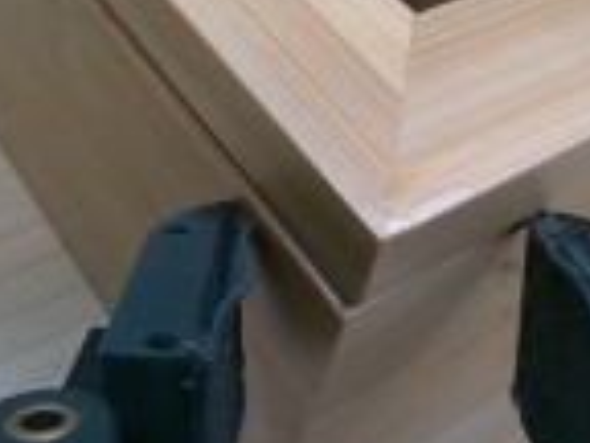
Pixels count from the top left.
Query: Find the real distance, not the image one, between pixel (198, 432) and the wooden box at pixel (411, 100).
(a) 68mm (b) 39mm
Result: (b)
Query: Checking: how far is the wooden box at pixel (411, 100) from my camera right now?
(a) 141mm (b) 88mm (c) 35mm (d) 55mm
Result: (b)
Query: What's farther from the viewpoint: pixel (34, 301) or pixel (211, 22)?
(a) pixel (211, 22) (b) pixel (34, 301)
Result: (b)
Query: Pixel (362, 170) — depth?
(a) 57mm (b) 82mm
Result: (b)
